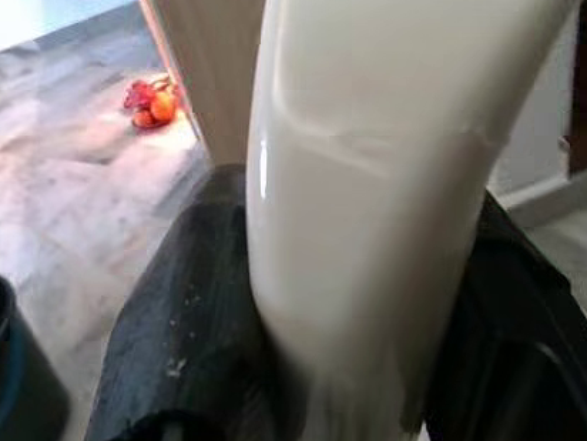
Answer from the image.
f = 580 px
the point at (x=174, y=32)/the point at (x=517, y=40) closer to camera:
The point at (x=517, y=40).
the point at (x=175, y=4) distance to camera:
111.6 centimetres.
the point at (x=193, y=2) camera distance:
112.3 centimetres.
nearest to cam (the point at (x=569, y=184)|the point at (x=32, y=406)):
The point at (x=32, y=406).
depth reading for the point at (x=301, y=348):
7.4 centimetres.
distance the point at (x=517, y=40) to the point at (x=301, y=348):
5.5 centimetres.
d(the point at (x=193, y=2), the point at (x=174, y=32)):
7.1 centimetres.
